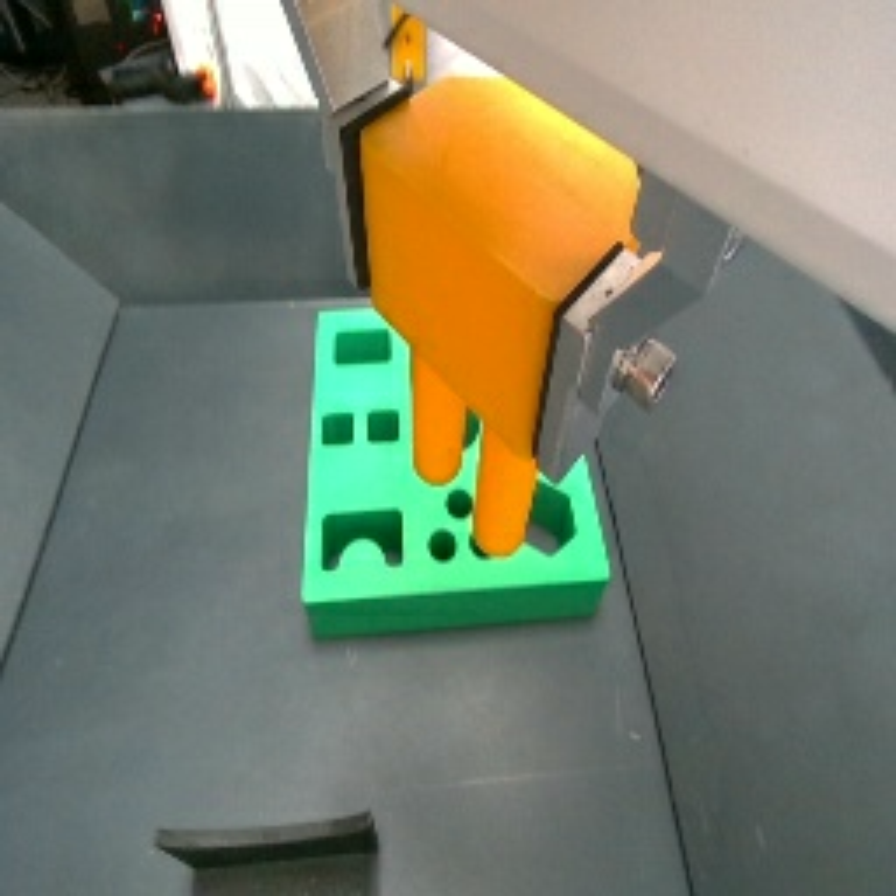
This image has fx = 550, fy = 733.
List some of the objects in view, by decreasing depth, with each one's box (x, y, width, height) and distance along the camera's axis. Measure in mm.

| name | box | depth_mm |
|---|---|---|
| green shape sorting board | [301, 308, 308, 329] | 464 |
| black curved part | [154, 812, 224, 56] | 315 |

